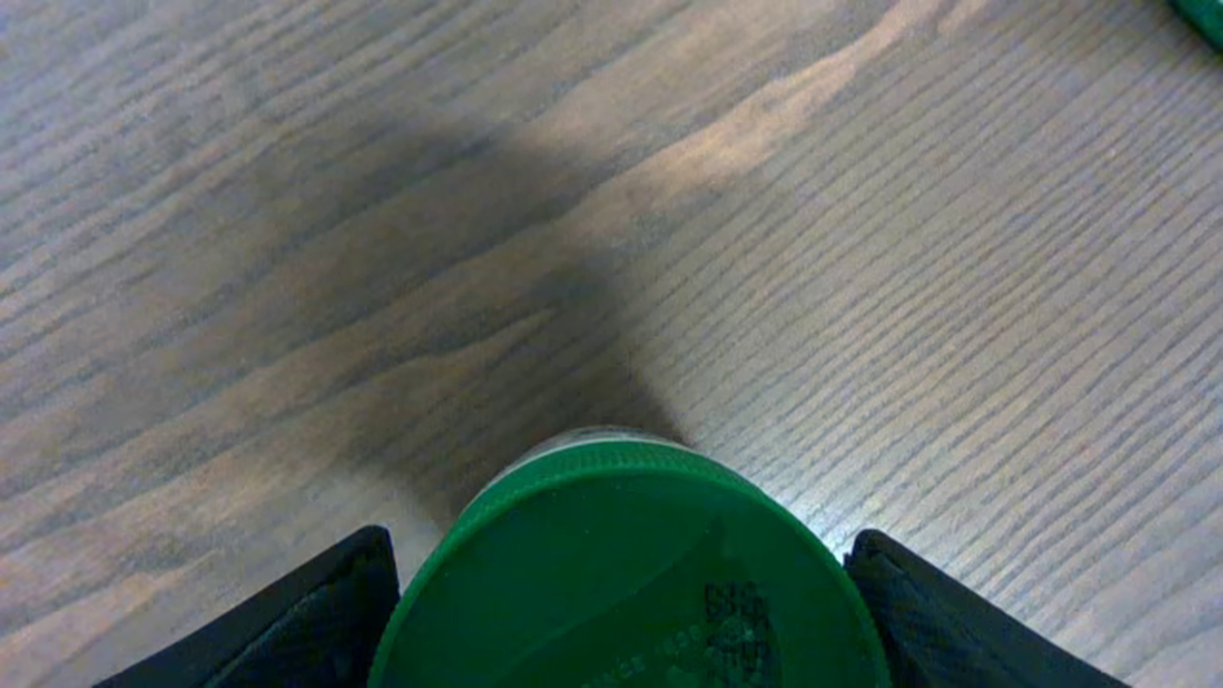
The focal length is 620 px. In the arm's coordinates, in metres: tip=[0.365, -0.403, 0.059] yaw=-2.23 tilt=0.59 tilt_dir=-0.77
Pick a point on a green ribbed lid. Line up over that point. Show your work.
Green ribbed lid: pixel (622, 572)
Going straight down, the gripper lands at: (609, 564)
Offset right in the image: about 0.001 m
Offset up in the image: about 0.002 m
Image right, in the arm's axes = (cos(yaw), sin(yaw)) = (cos(-2.23), sin(-2.23)) = (-0.612, -0.790)
Image up, in the arm's axes = (-sin(yaw), cos(yaw)) = (0.790, -0.612)
Move = offset right * image right + offset up * image up = 0.001 * (-0.612, -0.790) + 0.002 * (0.790, -0.612) = (0.001, -0.002) m
Goal = tip + move = (0.365, -0.403) + (0.001, -0.002) = (0.366, -0.405) m
Length of the move = sqrt(0.001^2 + (-0.002)^2) = 0.002 m
Already lined up (within 0.02 m)? 0.002 < 0.02, so yes
